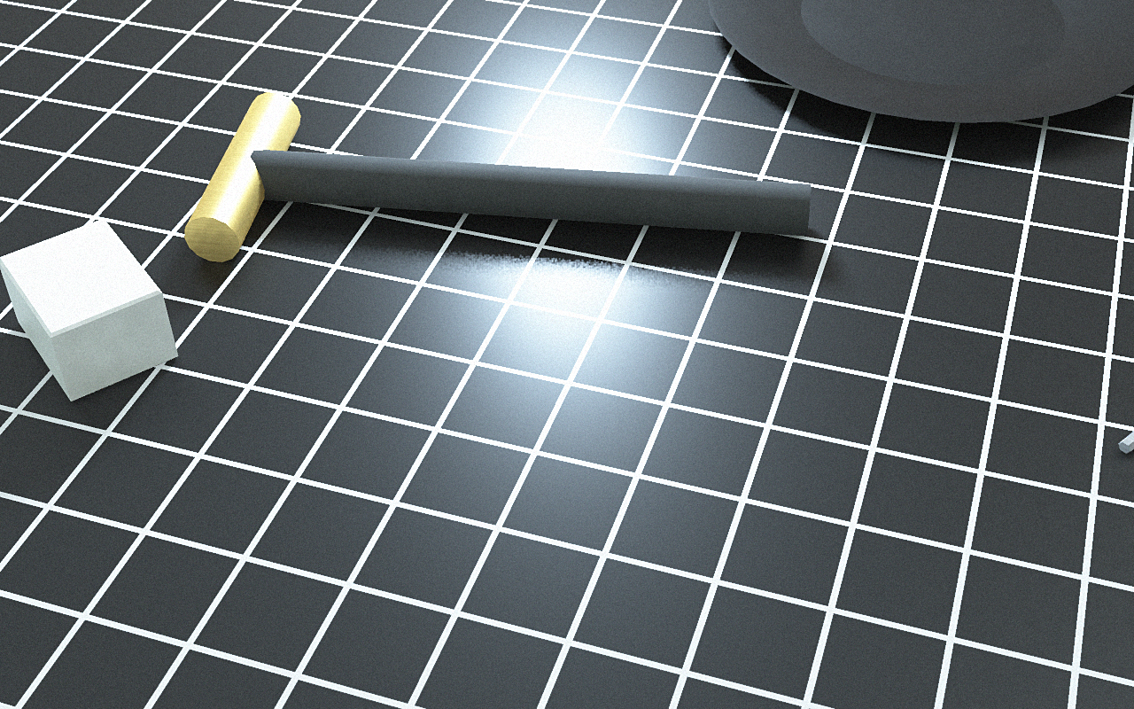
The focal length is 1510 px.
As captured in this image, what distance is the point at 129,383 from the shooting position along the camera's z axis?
2.177 ft

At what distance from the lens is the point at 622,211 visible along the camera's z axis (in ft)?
2.387

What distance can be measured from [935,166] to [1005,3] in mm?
175

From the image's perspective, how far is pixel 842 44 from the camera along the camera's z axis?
33.86 inches

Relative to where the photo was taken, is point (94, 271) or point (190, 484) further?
point (94, 271)

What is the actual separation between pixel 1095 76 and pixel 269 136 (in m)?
0.439

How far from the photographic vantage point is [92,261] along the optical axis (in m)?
0.666

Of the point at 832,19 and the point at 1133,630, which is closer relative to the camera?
the point at 1133,630

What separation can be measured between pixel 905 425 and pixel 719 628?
13.6 centimetres

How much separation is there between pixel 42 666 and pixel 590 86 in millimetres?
440

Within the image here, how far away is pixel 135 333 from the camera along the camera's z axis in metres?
0.654

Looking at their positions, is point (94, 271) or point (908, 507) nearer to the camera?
point (908, 507)

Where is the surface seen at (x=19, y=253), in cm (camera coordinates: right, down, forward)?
(-24.3, -4.5, 67.0)

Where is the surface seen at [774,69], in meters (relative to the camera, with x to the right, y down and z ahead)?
(0.113, -0.155, 0.821)

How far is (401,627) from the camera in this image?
1.839 feet

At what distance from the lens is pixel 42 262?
0.665 meters

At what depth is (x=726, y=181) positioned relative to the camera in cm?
72.6
